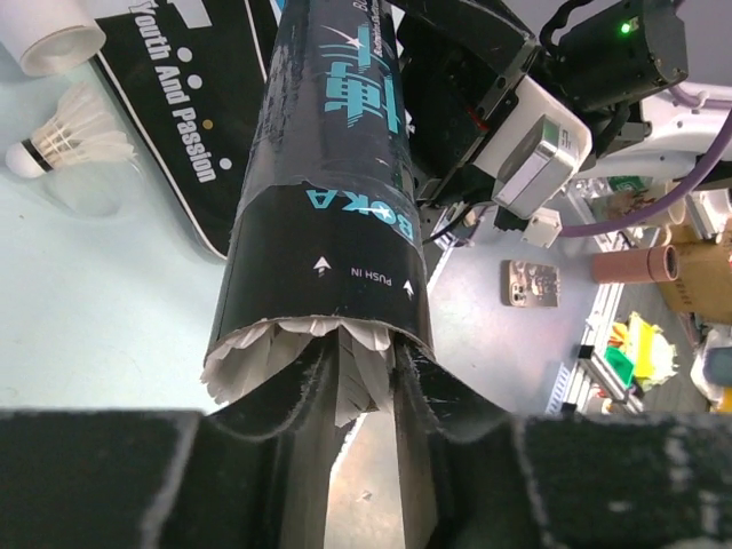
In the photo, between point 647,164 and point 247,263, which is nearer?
point 247,263

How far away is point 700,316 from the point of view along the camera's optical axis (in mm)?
3420

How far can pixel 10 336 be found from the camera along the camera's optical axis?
0.337 metres

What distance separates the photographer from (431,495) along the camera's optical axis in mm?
60

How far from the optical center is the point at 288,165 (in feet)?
0.489

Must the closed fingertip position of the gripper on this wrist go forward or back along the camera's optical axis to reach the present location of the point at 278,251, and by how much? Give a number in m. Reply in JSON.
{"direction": "back", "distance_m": 0.019}

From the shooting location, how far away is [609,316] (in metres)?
0.915

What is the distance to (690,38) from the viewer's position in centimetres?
60.1

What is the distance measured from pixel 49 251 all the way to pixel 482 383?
55.2 centimetres

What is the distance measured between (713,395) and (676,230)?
1.397m

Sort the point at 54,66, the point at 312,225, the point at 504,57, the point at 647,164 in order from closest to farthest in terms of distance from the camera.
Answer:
the point at 312,225, the point at 504,57, the point at 54,66, the point at 647,164

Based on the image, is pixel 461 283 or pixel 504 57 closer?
pixel 504 57

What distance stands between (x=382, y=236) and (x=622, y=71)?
0.762 feet

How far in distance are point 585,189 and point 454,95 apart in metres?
0.725

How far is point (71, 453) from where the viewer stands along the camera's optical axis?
33 mm

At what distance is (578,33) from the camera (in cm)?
28.3

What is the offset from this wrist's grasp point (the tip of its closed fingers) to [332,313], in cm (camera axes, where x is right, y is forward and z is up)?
(-0.8, -3.2, 0.8)

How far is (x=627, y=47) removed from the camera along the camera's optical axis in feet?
0.864

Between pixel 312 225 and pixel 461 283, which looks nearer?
pixel 312 225

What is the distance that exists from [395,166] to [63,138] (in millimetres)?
306

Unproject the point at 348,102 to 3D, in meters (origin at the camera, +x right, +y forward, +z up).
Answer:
(-0.008, 0.166, 0.065)

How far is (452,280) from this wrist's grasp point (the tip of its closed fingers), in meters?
0.503

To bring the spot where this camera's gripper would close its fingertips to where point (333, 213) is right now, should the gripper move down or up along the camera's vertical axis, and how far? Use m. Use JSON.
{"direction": "up", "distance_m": 0.037}

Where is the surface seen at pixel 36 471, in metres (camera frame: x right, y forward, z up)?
(-0.024, 0.032, -0.014)

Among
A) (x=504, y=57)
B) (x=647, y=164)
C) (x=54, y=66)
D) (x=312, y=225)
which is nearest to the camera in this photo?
(x=312, y=225)

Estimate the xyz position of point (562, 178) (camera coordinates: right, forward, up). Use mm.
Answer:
(96, 223, 50)

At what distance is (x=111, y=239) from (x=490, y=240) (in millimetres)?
516
